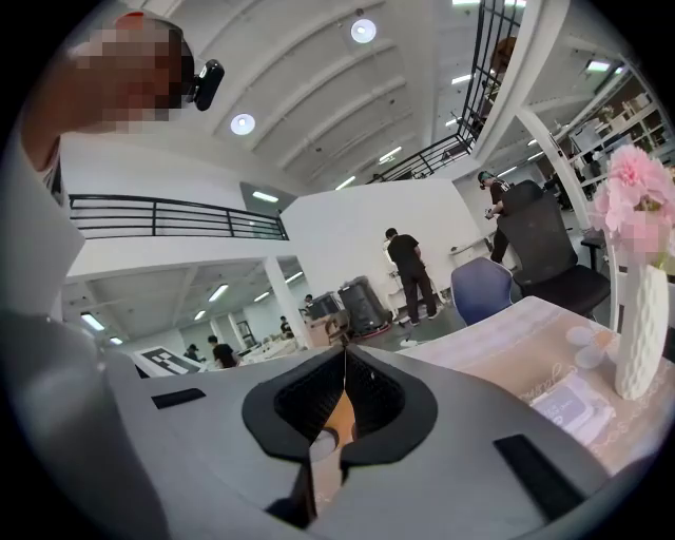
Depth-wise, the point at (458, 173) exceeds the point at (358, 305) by 0.6 m.
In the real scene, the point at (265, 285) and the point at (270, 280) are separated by 2.3 m, point to point.
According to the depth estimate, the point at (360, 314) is 2.6 m from the camera.
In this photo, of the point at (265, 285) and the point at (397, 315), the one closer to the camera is the point at (397, 315).
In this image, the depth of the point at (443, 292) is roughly 2.5 m.
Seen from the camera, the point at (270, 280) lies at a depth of 3.1 m.
